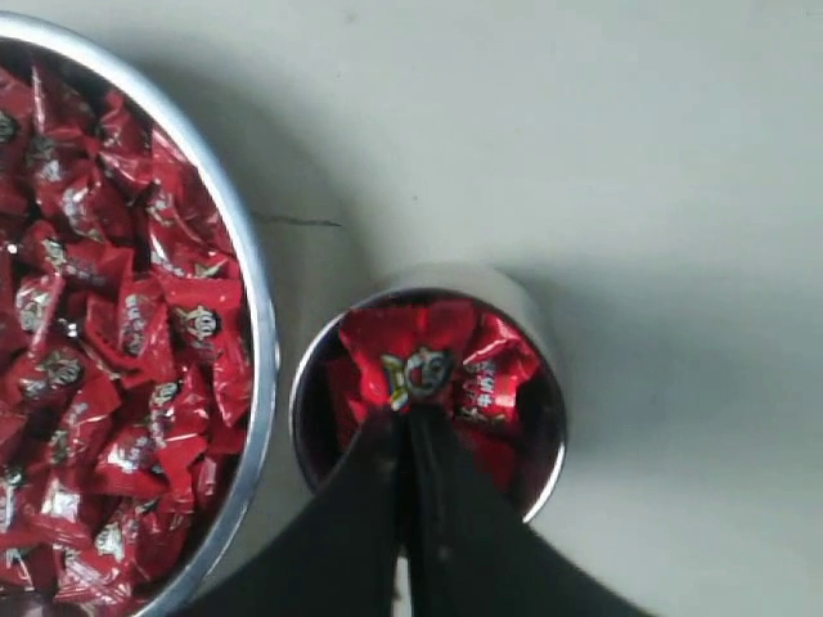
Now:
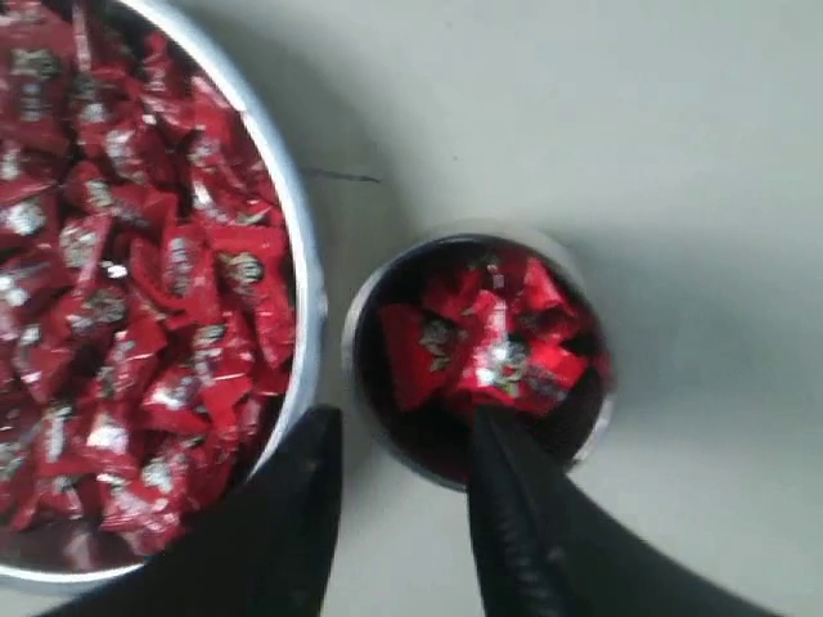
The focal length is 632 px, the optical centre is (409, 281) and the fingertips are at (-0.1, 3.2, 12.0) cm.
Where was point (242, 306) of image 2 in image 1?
[198, 361]
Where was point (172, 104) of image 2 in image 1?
[130, 160]
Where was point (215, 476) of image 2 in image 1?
[168, 542]
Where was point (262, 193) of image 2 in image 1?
[219, 244]
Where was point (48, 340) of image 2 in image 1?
[2, 405]
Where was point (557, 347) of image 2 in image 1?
[513, 389]
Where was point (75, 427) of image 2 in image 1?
[27, 495]
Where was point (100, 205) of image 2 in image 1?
[56, 264]
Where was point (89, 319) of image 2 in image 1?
[42, 382]
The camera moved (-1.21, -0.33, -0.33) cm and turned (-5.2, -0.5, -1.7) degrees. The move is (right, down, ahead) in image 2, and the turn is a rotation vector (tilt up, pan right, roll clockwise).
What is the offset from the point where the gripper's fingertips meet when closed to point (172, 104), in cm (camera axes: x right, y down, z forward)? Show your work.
In image 1: (130, 160)
Lens distortion: small
Corrected for the turn = (130, 160) rotated by (5.2, 0.5, 1.7) degrees = (135, 92)
Parallax in x = 135 - 172 = -37 px
Pixels from centre = 135 - 409 = -274 px
Depth = (focal length · move right - pixels from centre · move ahead) / parallax = (632 · (-1.21) - (-274) · (-0.33)) / (-37) = (-764.72 - 90.42) / (-37) = -855.14 / (-37) = 23.1 cm
Right of the camera = (x - centre x) · depth / focal length = (172 - 409) · 23.1 / 632 = -8.7 cm
Down from the camera = (y - centre y) · depth / focal length = (104 - 281) · 23.1 / 632 = -6.5 cm
From the fingertips = (right, down, depth) - fingertips = (-8.7, -6.5, 23.1) - (-0.1, 3.2, 12.0) = (-8.6, -9.7, 11.1) cm
Between the fingers? no
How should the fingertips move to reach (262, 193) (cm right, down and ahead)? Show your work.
In image 1: (219, 244)
Lens distortion: small
Corrected for the turn = (219, 244) rotated by (5.2, 0.5, 1.7) degrees = (225, 181)
Parallax in x = 225 - 262 = -37 px
Pixels from centre = 225 - 409 = -184 px
Depth = (focal length · move right - pixels from centre · move ahead) / parallax = (632 · (-1.21) - (-184) · (-0.33)) / (-37) = (-764.72 - 60.72) / (-37) = -825.44 / (-37) = 22.3 cm
Right of the camera = (x - centre x) · depth / focal length = (262 - 409) · 22.3 / 632 = -5.2 cm
Down from the camera = (y - centre y) · depth / focal length = (193 - 281) · 22.3 / 632 = -3.1 cm
From the fingertips = (right, down, depth) - fingertips = (-5.2, -3.1, 22.3) - (-0.1, 3.2, 12.0) = (-5.1, -6.3, 10.3) cm
Between the fingers? no
